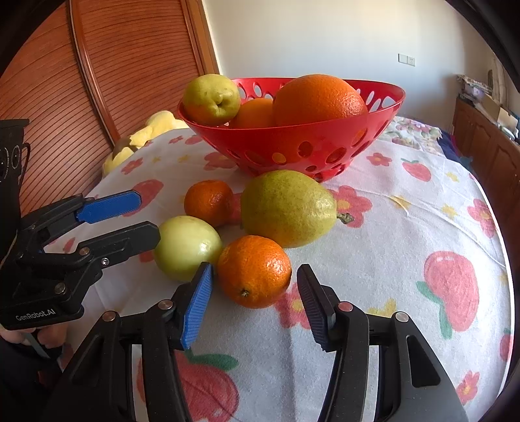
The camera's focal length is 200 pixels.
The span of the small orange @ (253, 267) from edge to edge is 4 cm.
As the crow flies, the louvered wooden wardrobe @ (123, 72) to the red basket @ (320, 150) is 96 cm.
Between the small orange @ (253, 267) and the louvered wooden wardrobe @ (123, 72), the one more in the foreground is the small orange.
